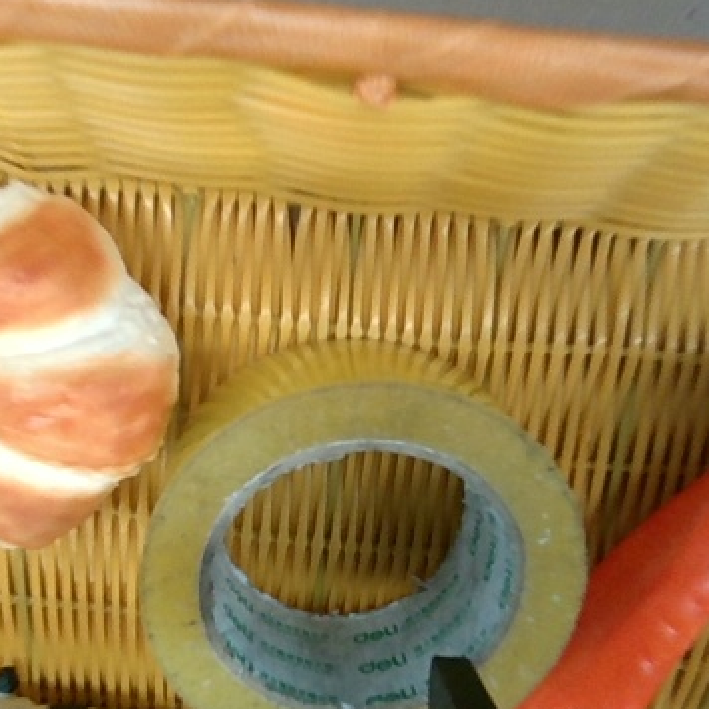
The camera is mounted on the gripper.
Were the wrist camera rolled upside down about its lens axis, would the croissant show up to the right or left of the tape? right
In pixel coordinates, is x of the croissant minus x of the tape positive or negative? negative
